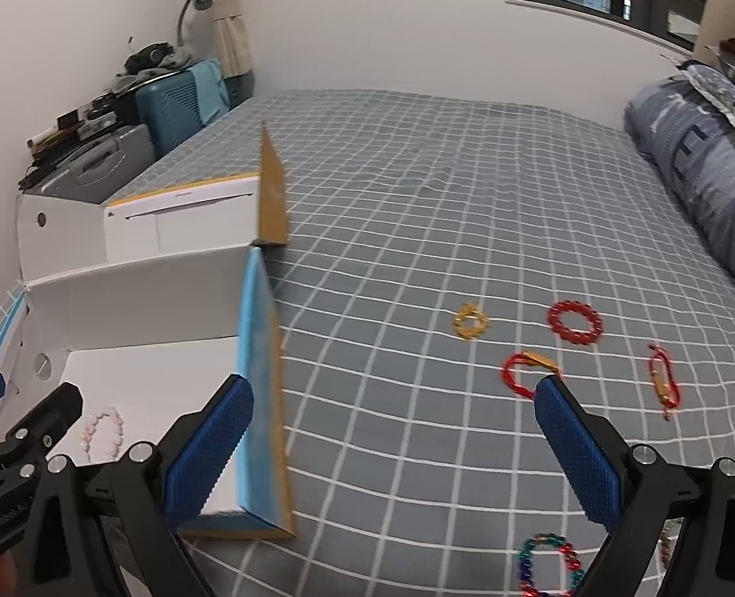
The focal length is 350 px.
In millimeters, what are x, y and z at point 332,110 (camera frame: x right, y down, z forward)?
(-121, -591, 988)

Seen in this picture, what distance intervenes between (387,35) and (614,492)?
4.163ft

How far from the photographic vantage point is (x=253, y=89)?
119.8 cm

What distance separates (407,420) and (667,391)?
300mm

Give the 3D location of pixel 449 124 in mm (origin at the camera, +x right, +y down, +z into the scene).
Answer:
(228, -500, 896)

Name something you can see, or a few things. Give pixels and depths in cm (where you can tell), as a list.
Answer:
- bed [445,185]: 66.1 cm
- red-and-gold bracelet [524,373]
- red bead bracelet [574,322]
- multicoloured bead bracelet [549,568]
- small yellow bracelet [471,319]
- red cord bracelet [663,381]

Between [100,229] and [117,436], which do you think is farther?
[100,229]

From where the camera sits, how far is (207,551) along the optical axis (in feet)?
0.69

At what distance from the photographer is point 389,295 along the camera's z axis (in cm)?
42.2

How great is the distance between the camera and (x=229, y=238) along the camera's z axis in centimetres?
51.1

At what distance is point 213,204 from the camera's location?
50.1 centimetres

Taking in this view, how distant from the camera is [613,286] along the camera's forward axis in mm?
419

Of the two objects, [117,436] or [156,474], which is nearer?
[156,474]

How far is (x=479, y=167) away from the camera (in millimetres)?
726

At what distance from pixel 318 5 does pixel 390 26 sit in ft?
0.94

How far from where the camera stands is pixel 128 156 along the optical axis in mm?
812

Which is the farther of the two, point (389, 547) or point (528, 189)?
point (528, 189)

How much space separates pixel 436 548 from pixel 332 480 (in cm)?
10.2
